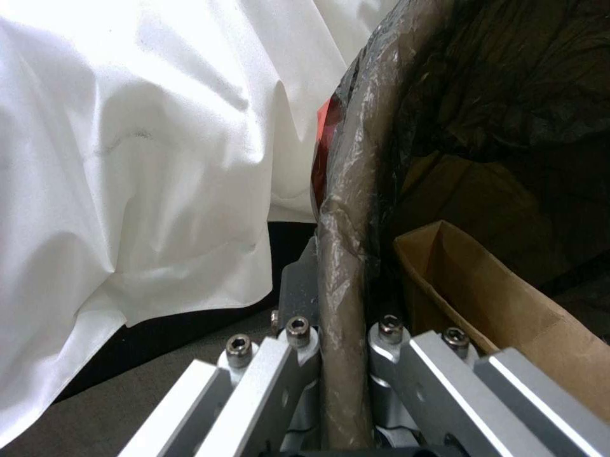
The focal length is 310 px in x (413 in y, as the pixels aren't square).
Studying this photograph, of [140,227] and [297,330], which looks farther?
[140,227]

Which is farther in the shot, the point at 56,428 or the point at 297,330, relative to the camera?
the point at 56,428

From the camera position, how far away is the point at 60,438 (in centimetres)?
33.7

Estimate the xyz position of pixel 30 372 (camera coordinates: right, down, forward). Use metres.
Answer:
(-0.168, 0.066, 0.188)

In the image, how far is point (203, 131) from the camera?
20.0cm

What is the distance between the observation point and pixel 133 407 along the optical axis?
34.7 centimetres

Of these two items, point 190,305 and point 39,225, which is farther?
point 190,305

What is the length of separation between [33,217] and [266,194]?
0.433 ft

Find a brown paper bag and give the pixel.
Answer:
(508, 310)

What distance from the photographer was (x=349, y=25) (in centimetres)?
25.3

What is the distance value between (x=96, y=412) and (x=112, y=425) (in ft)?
0.07

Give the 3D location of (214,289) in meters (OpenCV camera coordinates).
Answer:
(-0.070, 0.034, 0.240)

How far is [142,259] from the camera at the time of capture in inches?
8.46

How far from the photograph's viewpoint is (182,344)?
36.6 centimetres

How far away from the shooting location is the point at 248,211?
222 millimetres

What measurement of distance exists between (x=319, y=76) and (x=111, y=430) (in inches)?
14.03

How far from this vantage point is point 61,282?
0.596ft

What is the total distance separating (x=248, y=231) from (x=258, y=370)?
0.495 feet
